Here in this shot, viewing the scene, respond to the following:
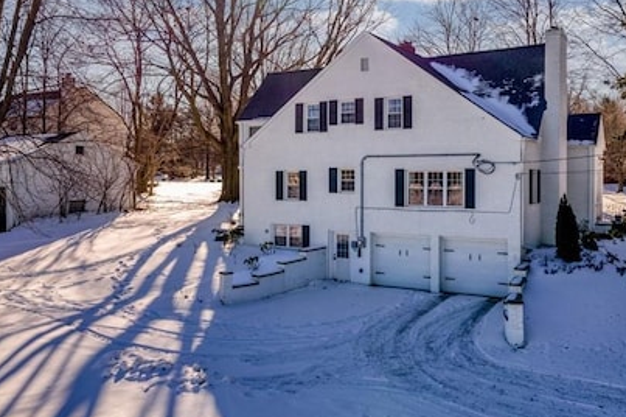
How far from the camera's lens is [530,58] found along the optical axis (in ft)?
59.2

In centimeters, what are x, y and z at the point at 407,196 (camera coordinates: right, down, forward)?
(286, -36, 1616)

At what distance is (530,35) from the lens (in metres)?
31.1

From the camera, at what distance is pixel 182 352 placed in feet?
35.9

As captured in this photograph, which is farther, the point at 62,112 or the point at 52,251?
the point at 62,112

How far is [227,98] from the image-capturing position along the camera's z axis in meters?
30.8

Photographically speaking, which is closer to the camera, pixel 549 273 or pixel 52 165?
pixel 549 273

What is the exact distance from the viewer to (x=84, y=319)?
12.9 m

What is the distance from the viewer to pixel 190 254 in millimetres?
19390

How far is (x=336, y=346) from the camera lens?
11.3m

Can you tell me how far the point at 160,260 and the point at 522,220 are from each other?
38.6 ft

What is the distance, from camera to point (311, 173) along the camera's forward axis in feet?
58.6

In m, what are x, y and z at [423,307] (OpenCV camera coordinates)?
(2.91, 2.58, 14.30)

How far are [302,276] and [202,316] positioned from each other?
4052 millimetres

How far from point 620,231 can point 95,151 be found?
81.5ft

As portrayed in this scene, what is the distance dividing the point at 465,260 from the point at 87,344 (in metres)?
10.0

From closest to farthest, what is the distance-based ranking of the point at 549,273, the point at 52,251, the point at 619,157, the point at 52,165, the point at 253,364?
the point at 253,364 < the point at 549,273 < the point at 52,251 < the point at 52,165 < the point at 619,157

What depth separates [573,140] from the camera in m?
19.7

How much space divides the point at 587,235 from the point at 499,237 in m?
4.18

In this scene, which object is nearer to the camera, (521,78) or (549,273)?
(549,273)

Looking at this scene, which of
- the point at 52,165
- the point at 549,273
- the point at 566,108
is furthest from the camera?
the point at 52,165

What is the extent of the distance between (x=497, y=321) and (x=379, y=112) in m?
7.12

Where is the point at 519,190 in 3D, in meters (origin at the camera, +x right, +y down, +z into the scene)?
(5.63, -0.49, 14.50)
